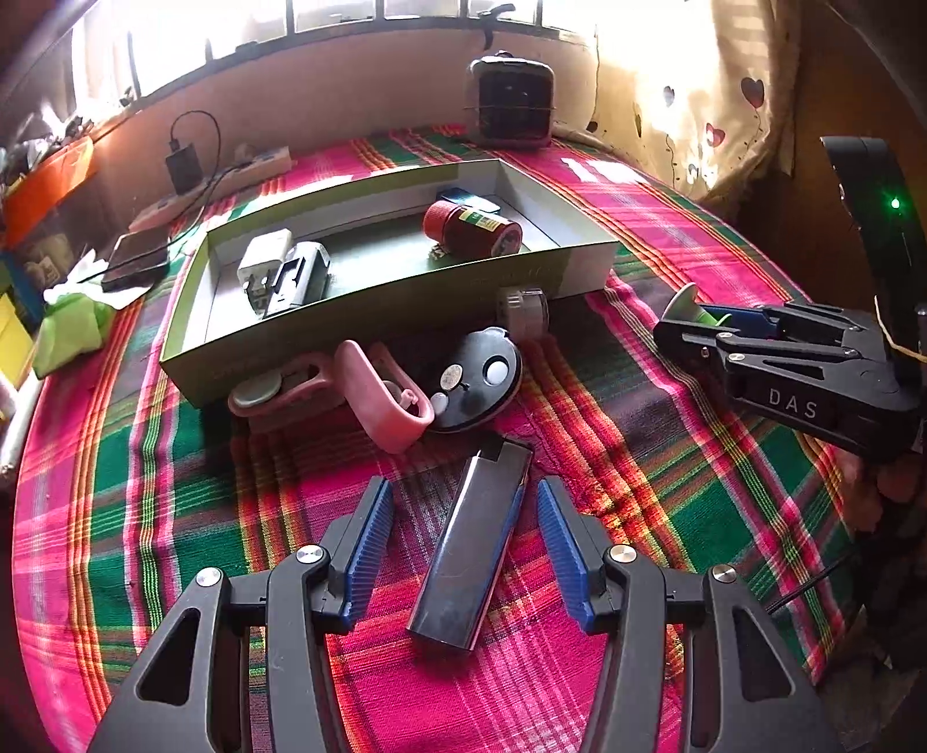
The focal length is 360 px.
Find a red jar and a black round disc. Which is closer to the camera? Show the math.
Red jar: at (473, 229), depth ≈ 18.6 cm
Black round disc: at (478, 380), depth ≈ 13.0 cm
Compare the depths: 13.0 < 18.6
Closer: black round disc
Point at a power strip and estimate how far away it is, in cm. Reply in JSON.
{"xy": [215, 186], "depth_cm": 32.1}
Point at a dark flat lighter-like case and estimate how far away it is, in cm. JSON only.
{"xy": [473, 545], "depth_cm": 10.7}
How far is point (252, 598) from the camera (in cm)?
6.2
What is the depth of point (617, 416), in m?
0.147
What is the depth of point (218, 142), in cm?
36.0
